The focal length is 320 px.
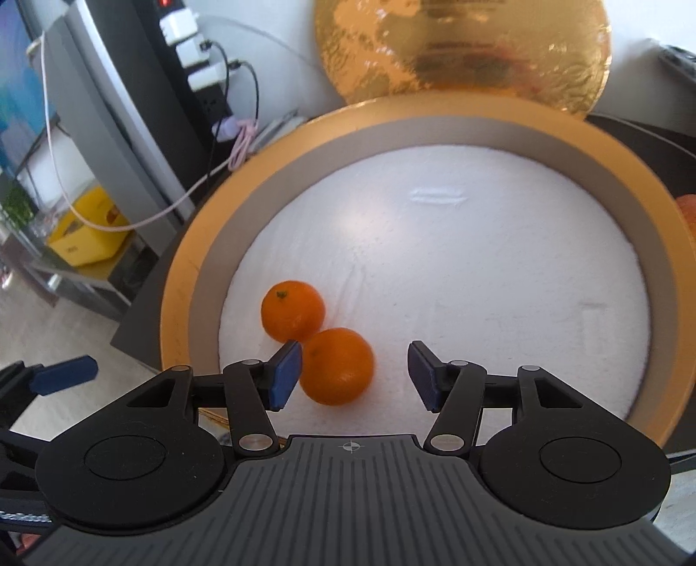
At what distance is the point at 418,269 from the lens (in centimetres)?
24.1

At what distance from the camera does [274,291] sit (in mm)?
211

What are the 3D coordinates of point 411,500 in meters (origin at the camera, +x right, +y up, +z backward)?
(0.009, -0.036, -0.043)

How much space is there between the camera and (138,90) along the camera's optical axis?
1.129 feet

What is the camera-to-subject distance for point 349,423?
0.182m

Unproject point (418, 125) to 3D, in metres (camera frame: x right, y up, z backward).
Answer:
(0.065, 0.161, -0.317)

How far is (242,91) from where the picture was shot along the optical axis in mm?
501

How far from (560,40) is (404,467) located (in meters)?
0.405

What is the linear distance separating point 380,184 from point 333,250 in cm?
9.2

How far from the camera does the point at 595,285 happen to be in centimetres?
18.9

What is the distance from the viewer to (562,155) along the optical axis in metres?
0.245

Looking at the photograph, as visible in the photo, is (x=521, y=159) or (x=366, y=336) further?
(x=521, y=159)

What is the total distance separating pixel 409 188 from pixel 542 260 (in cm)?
14.2

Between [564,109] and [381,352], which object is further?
[564,109]

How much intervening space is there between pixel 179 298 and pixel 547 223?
29.2cm

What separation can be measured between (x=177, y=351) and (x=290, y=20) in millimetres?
489

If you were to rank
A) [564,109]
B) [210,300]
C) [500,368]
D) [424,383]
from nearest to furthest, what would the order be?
[424,383], [500,368], [210,300], [564,109]

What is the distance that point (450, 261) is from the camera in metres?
0.238

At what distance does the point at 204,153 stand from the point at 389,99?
366mm

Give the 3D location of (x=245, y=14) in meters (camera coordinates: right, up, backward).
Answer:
(-0.184, 0.426, -0.376)

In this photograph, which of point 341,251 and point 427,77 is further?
point 427,77

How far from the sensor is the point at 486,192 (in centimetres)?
27.1

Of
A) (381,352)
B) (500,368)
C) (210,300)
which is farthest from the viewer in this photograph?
(210,300)
